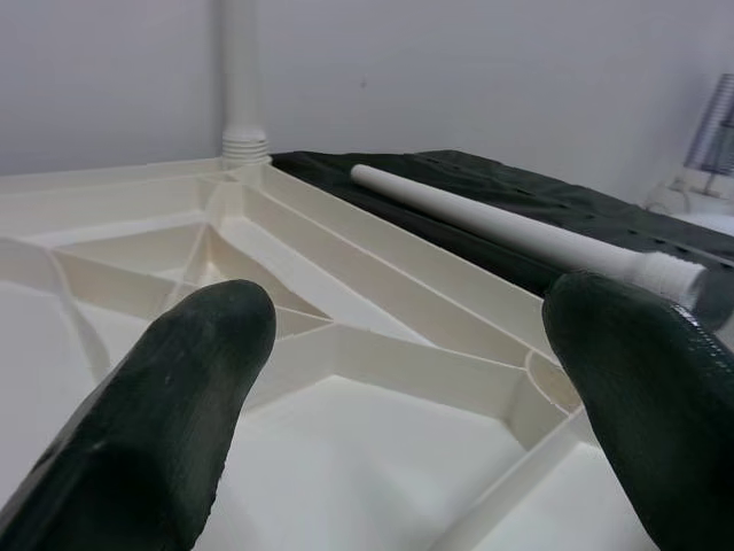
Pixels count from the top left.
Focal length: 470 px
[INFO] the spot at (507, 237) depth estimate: 41.4 cm
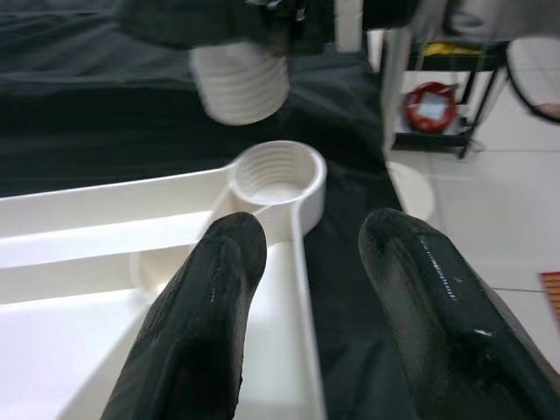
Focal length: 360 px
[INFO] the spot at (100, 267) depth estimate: 19.6 cm
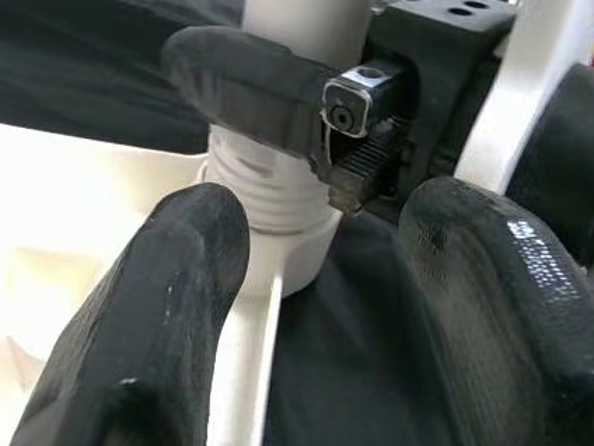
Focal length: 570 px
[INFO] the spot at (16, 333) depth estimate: 17.0 cm
